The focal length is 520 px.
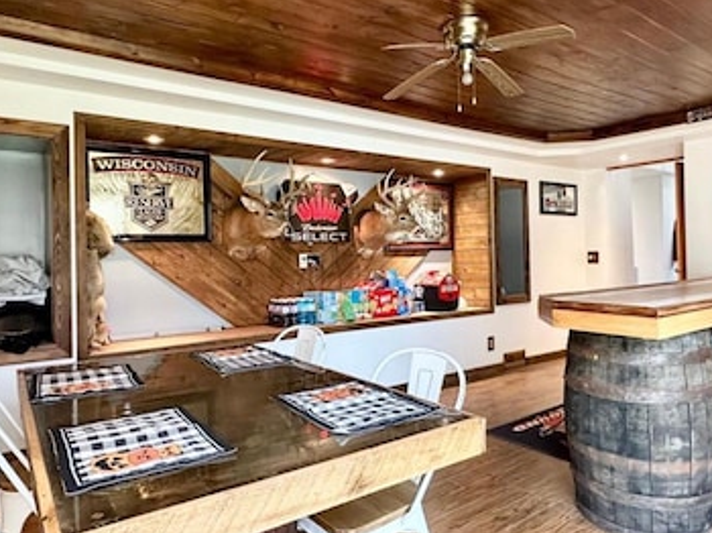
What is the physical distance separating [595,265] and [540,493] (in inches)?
168

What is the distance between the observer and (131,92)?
3191 millimetres

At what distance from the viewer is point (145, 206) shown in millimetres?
3853

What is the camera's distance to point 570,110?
4402mm

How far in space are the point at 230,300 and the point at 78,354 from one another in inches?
50.0

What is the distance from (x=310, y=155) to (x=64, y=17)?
6.91ft

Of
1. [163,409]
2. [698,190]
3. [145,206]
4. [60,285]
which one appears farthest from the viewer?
[698,190]

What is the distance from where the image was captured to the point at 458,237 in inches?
222

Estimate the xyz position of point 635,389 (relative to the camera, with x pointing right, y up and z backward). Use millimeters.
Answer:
(1195, -519, -2178)

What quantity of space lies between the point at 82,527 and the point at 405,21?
2.51 m

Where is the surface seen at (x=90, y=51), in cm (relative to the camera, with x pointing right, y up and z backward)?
(-143, 117, -286)

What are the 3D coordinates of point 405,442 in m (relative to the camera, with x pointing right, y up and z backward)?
(0.13, -0.44, -1.32)

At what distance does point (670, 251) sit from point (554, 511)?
6.63 m

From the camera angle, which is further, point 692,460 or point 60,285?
point 60,285

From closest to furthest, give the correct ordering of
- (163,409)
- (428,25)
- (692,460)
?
(163,409) → (692,460) → (428,25)

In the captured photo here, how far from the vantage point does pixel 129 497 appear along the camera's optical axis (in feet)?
3.43

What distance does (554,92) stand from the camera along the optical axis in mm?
3849

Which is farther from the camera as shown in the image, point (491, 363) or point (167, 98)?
point (491, 363)

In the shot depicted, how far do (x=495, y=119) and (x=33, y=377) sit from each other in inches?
155

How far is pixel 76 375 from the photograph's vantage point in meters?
2.20

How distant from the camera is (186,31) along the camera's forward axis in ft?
9.09

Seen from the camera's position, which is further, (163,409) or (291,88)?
(291,88)

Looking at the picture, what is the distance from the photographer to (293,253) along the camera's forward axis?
15.3 feet
